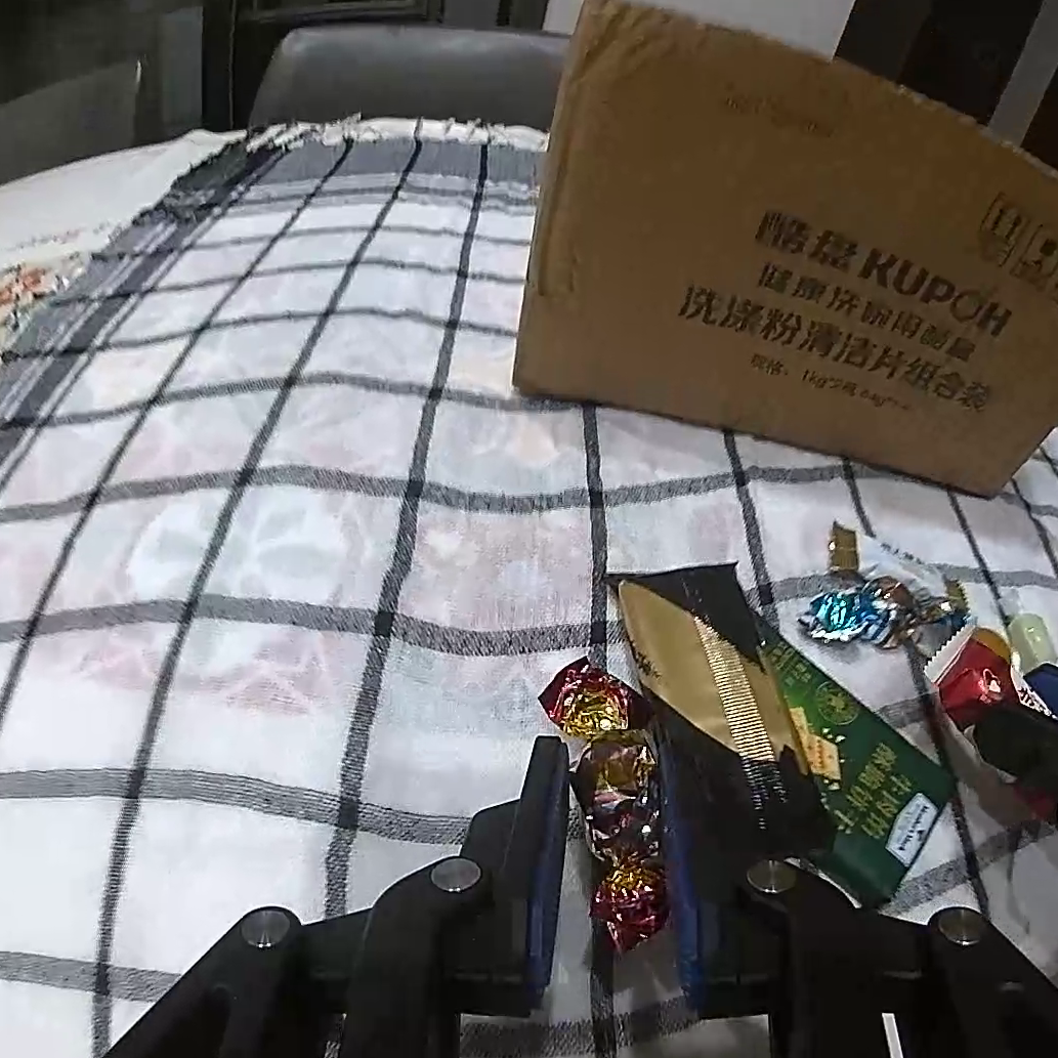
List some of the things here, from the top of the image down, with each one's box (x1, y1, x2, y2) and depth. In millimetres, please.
blue wrapped candy: [800, 583, 896, 644], 188 mm
green snack packet: [761, 624, 955, 907], 152 mm

